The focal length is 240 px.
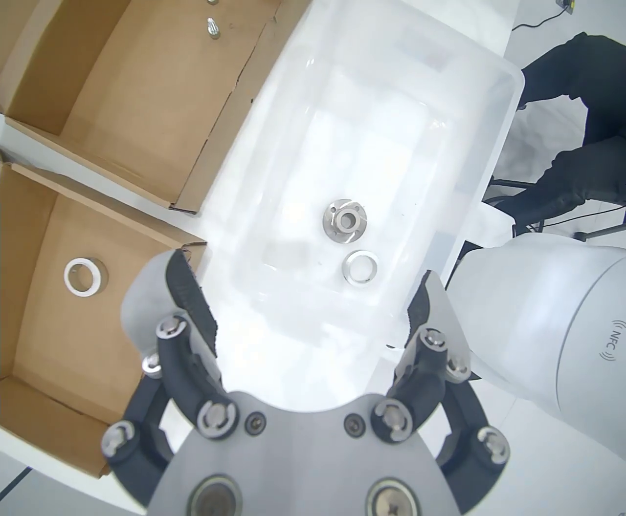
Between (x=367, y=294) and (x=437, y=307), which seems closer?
(x=437, y=307)

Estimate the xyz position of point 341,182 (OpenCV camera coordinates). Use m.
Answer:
(0.047, -0.100, 0.299)

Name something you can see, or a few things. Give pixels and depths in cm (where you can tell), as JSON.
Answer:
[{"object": "clear plastic tray", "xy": [508, 83]}, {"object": "round metal flange", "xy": [345, 221], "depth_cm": 28.3}, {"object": "plain metal ring", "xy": [360, 267]}]

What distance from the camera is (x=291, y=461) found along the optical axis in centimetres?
5.0

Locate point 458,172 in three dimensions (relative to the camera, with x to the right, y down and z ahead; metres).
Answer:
(0.206, -0.119, 0.304)

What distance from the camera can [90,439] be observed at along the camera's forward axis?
28.5 centimetres

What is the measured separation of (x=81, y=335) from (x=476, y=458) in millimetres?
428

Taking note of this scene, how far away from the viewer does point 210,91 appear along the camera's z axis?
27.5 cm

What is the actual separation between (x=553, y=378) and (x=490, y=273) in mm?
145

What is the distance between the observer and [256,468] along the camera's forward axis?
1.94 inches

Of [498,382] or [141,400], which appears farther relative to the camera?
[498,382]

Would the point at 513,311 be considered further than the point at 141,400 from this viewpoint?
Yes

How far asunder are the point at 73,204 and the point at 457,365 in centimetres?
41.5

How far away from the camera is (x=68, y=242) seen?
28.5 centimetres

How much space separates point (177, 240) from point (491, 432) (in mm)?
257

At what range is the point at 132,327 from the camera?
0.081m

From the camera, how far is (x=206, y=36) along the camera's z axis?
0.266 metres

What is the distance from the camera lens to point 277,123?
11.24 inches
